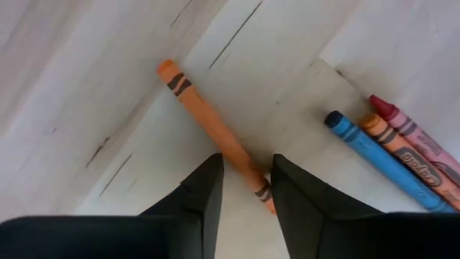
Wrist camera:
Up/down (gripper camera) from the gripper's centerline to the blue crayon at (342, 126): up
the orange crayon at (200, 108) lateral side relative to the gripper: left
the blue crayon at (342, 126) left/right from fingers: right: 1.5in
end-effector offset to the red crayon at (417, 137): right: 2.9in / up: 0.6in / back: 0.0in
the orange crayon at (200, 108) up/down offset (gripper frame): up: 1.2in
